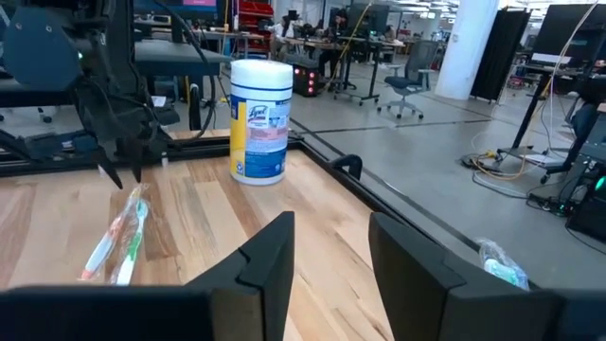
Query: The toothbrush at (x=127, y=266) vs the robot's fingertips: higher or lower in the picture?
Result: lower
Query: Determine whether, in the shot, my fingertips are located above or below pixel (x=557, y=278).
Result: above
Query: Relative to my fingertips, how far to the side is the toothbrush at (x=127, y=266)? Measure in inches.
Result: 8.6 inches left
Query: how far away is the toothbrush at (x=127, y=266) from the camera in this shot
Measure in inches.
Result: ~14.2 inches
